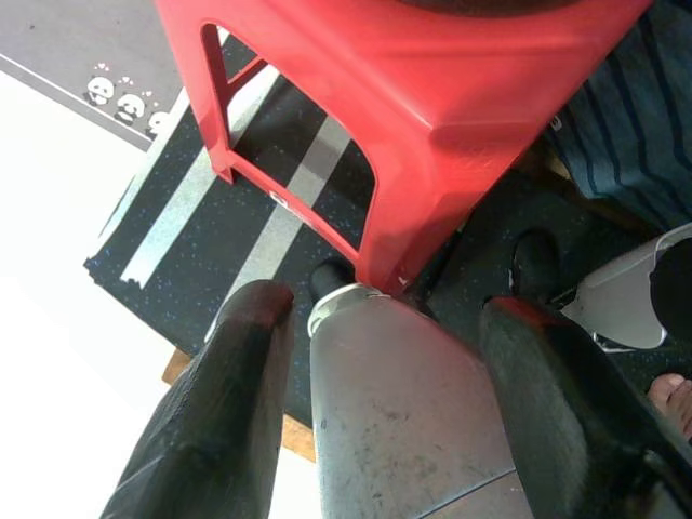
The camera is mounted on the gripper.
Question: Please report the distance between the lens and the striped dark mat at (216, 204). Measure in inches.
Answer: 25.5 in

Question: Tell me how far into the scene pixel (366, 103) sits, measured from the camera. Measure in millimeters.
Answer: 230 mm

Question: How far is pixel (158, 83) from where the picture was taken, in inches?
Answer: 26.1 in

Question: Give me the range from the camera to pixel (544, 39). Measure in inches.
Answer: 8.4 in

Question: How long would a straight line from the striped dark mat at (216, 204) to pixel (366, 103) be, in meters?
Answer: 0.466 m

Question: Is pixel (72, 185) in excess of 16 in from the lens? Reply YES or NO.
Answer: YES

